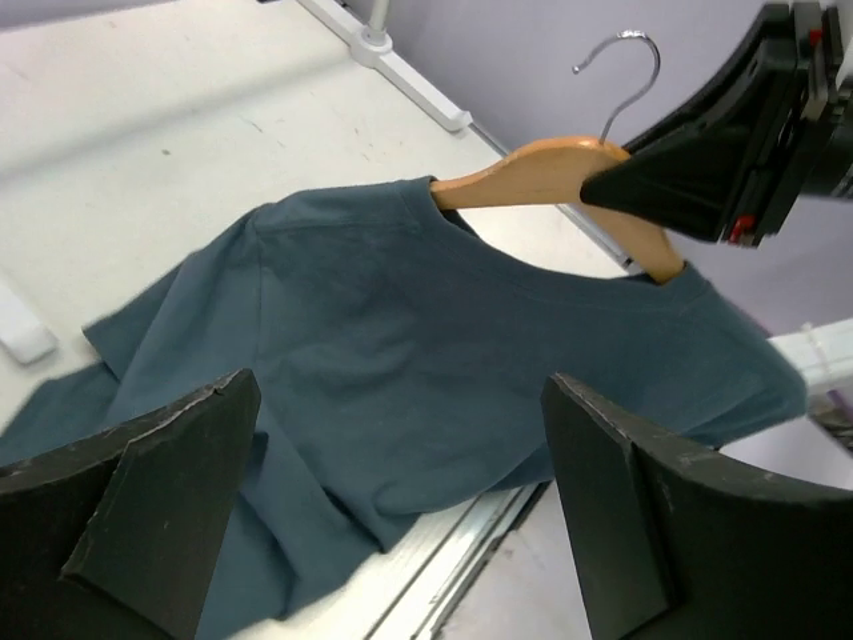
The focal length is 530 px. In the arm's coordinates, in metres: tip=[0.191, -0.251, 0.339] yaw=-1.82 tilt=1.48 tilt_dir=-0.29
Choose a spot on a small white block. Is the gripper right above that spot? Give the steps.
Small white block: at (20, 327)
Going straight down, the gripper lands at: (262, 558)
Gap right in the picture: about -0.212 m
Gap up in the picture: about 0.153 m
Picture right, in the arm's axes = (cos(yaw), sin(yaw)) = (cos(-1.82), sin(-1.82)) = (-0.247, -0.969)
Picture up, in the arm's axes = (-sin(yaw), cos(yaw)) = (0.969, -0.247)
Move = gap right * picture right + gap up * picture up = -0.212 * (-0.247, -0.969) + 0.153 * (0.969, -0.247) = (0.201, 0.168) m
New position = tip + move = (0.191, -0.251) + (0.201, 0.168) = (0.392, -0.083) m
Length of the move = sqrt(0.201^2 + 0.168^2) = 0.262 m
Lined up (within 0.02 m)? 0.262 >= 0.02, so no
